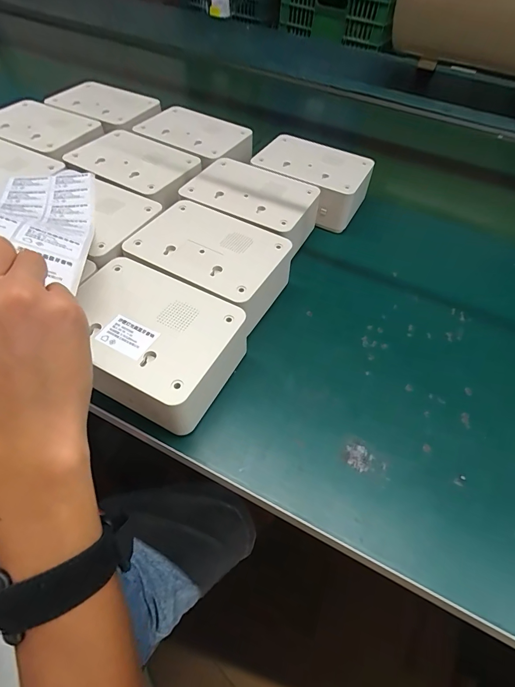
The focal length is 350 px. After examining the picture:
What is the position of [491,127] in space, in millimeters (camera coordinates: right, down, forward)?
(467, -432, 702)

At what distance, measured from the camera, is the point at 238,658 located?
60.9 cm

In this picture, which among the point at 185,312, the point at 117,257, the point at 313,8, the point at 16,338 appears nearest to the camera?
the point at 16,338

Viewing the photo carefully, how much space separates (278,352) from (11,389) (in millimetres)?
216

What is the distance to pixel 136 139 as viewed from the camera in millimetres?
446

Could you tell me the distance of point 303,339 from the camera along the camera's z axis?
34.9 centimetres

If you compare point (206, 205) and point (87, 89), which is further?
point (87, 89)

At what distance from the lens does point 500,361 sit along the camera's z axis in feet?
1.13

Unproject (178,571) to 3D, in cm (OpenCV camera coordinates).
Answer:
(-9.8, 28.2, 43.5)

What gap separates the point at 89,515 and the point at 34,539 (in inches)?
0.99

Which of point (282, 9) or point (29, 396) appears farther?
point (282, 9)

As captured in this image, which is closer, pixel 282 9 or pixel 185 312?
pixel 185 312

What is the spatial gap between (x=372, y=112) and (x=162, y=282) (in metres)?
0.71

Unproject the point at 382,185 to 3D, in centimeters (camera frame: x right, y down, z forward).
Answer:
(24.8, -31.5, 69.9)

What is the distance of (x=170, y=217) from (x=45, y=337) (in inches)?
8.85

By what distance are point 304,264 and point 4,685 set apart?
459mm

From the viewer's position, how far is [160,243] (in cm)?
33.3

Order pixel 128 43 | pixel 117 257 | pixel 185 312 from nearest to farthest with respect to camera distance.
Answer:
1. pixel 185 312
2. pixel 117 257
3. pixel 128 43

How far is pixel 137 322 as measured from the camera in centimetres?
27.8

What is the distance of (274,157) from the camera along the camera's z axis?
17.29 inches

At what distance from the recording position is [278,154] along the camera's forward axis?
446mm

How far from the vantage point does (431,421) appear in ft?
0.99

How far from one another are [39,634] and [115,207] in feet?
1.13
